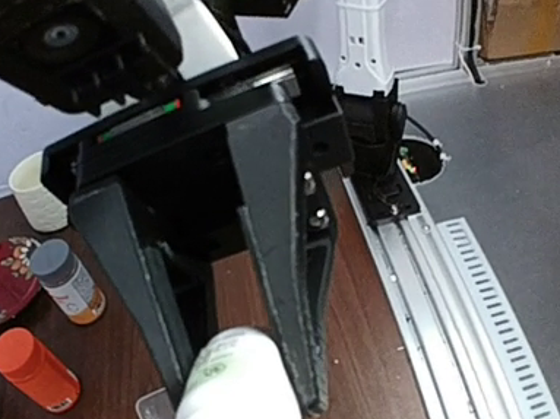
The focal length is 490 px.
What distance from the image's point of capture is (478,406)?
0.429m

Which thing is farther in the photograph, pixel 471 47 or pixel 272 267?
pixel 471 47

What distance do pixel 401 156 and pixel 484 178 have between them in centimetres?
12.1

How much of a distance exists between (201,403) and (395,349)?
428mm

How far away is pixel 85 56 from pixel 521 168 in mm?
660

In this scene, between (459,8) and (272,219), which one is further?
(459,8)

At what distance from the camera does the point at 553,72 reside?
2.561 feet

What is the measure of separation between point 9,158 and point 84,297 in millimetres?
413

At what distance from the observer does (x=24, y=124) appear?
2.456ft

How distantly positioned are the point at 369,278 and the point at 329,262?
40.5cm

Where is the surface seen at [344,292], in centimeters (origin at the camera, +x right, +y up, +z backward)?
(7.3, -9.3, -54.6)

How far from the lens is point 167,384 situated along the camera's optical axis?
0.122m

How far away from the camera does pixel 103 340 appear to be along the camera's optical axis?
21.34 inches

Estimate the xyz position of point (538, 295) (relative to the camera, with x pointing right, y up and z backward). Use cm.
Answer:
(29.3, -9.4, -50.0)

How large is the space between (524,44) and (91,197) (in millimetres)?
878

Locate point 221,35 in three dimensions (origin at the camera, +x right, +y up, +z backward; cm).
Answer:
(-1.7, 5.4, -14.5)

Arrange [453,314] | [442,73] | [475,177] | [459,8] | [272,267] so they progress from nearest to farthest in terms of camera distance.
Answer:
[272,267] < [453,314] < [475,177] < [459,8] < [442,73]

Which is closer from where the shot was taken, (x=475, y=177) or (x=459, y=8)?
(x=475, y=177)

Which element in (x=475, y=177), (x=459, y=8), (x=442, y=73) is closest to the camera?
(x=475, y=177)

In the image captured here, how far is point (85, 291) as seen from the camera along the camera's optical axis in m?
0.530

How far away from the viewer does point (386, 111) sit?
21.35 inches

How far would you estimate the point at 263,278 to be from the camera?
12.3cm

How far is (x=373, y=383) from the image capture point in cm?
46.7
